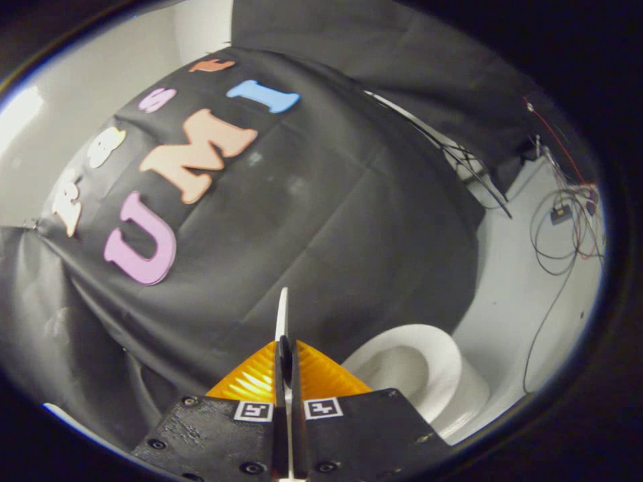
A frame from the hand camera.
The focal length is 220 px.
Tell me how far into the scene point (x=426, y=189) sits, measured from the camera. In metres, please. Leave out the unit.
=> 0.595
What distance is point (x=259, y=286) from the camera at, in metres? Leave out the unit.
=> 0.573
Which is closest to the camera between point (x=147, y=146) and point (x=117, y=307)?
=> point (x=117, y=307)
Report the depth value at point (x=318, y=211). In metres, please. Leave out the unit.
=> 0.584
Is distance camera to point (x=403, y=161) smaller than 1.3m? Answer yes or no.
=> Yes.
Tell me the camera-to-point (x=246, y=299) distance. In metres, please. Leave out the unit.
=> 0.571
